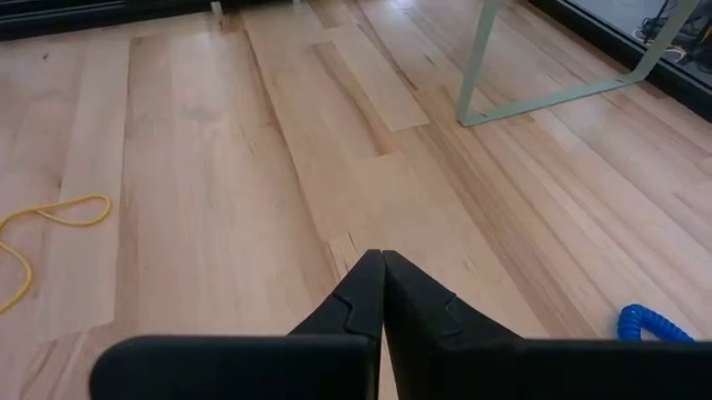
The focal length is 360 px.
Prompt: What's the distance to the point at (210, 89) from the camera position? Answer in millimetres. Answer in JSON.
Response: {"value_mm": 373}

Prompt: What's the distance to the point at (589, 190) from the camera position? Answer in millimetres. Answer in JSON.
Response: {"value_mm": 290}

Prompt: What's the distance to the point at (528, 22) from the camera position? Answer in millimetres. Answer in JSON.
Response: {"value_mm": 469}

Prompt: What's the distance to the point at (343, 190) from the camera position? Answer in millimetres. Answer in JSON.
Response: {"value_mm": 288}

Prompt: What's the distance to the point at (525, 102) from the camera position? Answer in millimetres. Answer in JSON.
Response: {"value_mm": 360}

